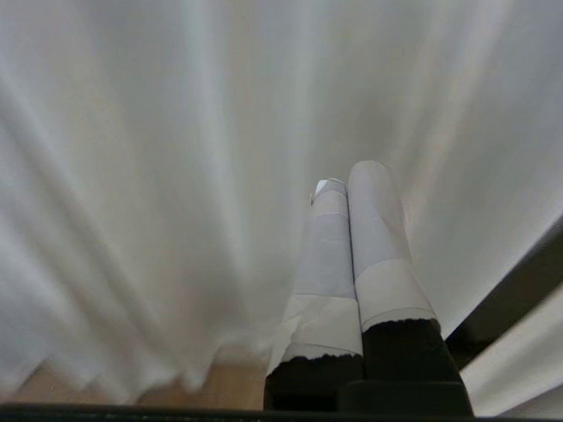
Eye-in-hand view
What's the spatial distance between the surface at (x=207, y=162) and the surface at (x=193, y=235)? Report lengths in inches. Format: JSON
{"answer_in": 6.5}

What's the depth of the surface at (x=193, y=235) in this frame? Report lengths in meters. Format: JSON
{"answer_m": 0.600}

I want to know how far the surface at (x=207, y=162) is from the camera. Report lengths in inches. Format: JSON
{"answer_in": 18.7}

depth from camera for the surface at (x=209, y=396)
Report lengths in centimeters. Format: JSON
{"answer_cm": 106.5}

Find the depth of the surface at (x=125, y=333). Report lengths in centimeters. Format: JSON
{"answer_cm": 81.3}

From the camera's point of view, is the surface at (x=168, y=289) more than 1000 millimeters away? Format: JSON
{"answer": false}

